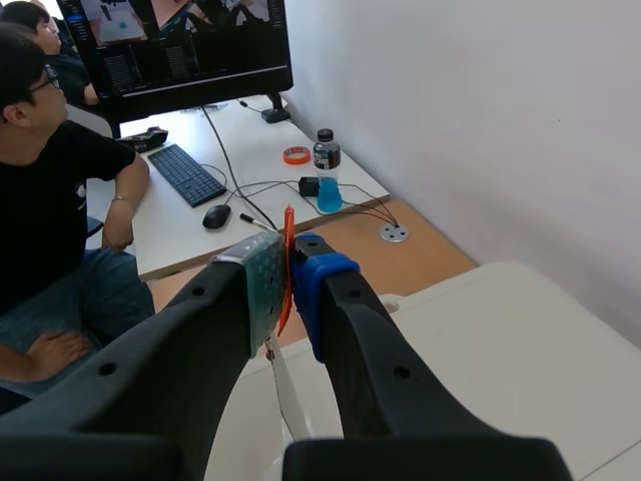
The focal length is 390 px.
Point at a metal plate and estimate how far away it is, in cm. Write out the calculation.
Position in the image: (395, 234)
Edges: (379, 232), (408, 234)
Apparent span = √((408 - 379)² + (234 - 232)²) = 29 px
True span ≈ 7.4 cm
Distance from the camera = focal length · true span / apparent span = 390 · 7.4 / 29 = 99.5 cm
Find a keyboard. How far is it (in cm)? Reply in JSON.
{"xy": [187, 177], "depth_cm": 123.8}
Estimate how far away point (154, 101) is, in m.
1.224
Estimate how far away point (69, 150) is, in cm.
99.1
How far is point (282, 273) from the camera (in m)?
0.127
